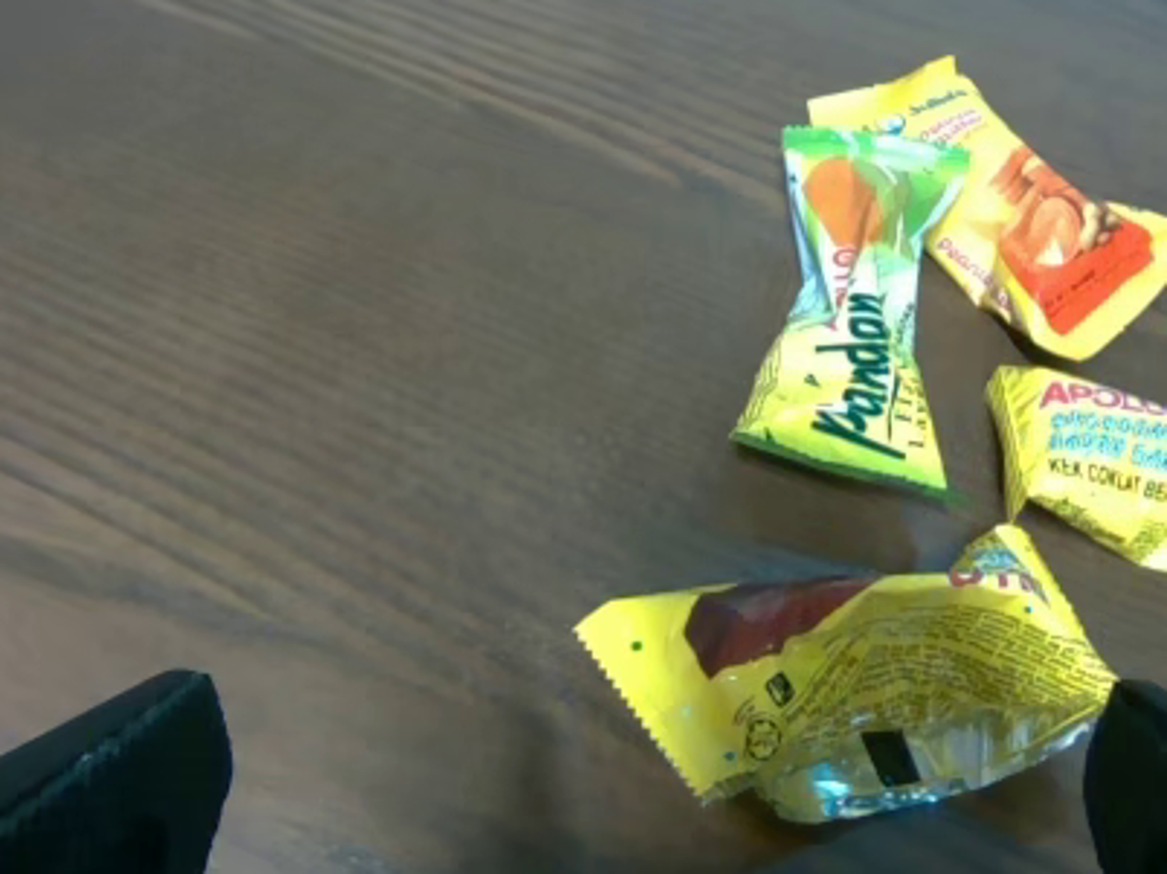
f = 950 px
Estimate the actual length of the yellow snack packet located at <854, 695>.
~3.6 inches

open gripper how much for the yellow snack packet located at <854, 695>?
~1.8 inches

